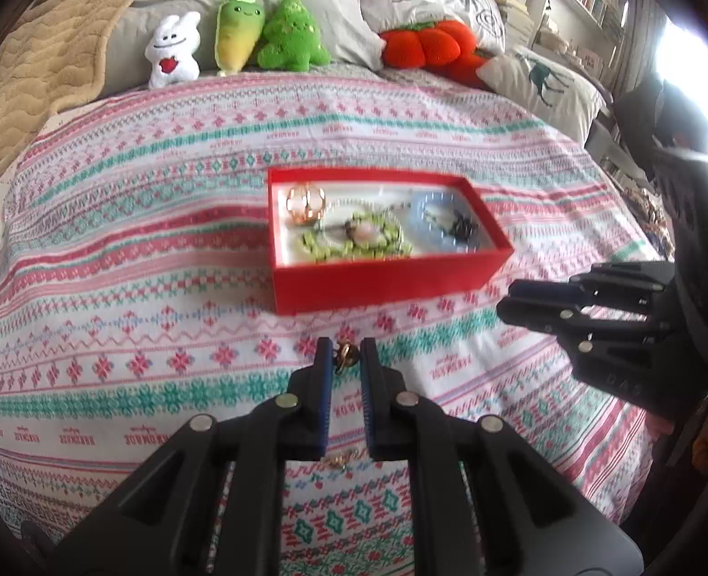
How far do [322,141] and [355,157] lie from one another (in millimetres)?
59

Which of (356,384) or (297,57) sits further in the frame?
(297,57)

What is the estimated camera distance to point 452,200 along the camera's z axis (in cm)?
23.0

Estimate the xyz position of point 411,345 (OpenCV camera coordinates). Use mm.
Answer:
(40, 40, 189)

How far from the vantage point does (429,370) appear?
182 millimetres

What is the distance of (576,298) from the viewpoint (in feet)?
0.43

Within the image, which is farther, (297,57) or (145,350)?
(297,57)

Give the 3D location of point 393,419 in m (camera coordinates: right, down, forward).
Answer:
(0.012, 0.039, 0.076)

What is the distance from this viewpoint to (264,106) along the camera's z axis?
1.006 feet

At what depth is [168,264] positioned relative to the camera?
0.17 m

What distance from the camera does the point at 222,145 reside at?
272 mm

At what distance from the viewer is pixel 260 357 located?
0.16 m

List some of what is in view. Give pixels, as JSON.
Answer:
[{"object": "gold earring", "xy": [345, 353]}]

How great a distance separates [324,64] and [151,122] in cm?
42.1

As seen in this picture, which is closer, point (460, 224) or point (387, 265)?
point (387, 265)

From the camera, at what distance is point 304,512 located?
0.376 ft

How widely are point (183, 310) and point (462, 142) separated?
442mm

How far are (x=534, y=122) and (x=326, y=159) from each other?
45.1 cm
